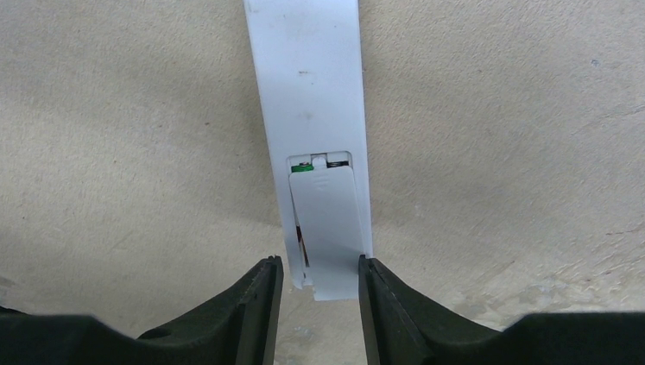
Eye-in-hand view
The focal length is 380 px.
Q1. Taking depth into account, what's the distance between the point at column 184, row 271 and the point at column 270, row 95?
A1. approx. 106 mm

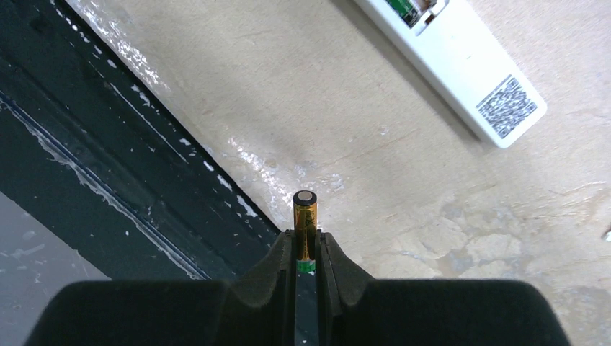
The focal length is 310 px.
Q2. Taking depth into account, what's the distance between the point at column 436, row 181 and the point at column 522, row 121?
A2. approx. 61 mm

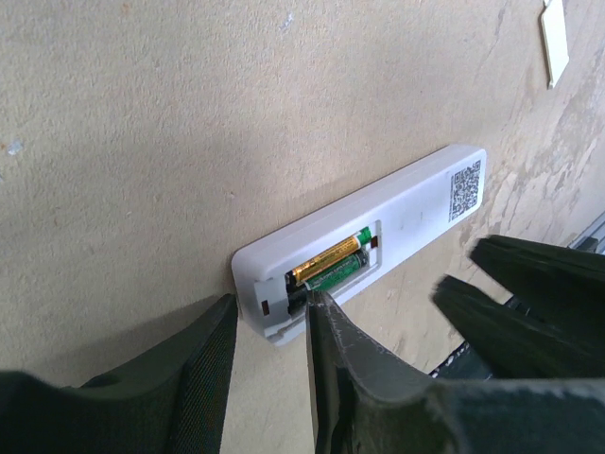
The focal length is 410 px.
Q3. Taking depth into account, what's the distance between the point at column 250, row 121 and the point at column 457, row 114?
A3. approx. 135 mm

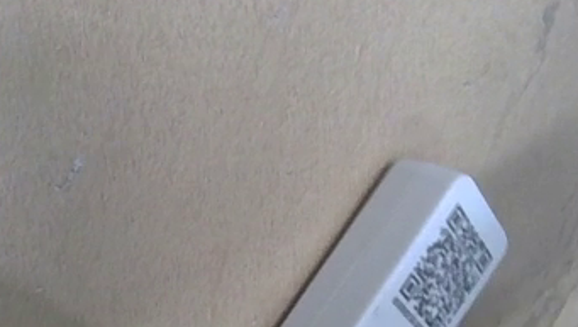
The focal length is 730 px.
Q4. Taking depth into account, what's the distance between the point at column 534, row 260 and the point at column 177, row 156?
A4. approx. 157 mm

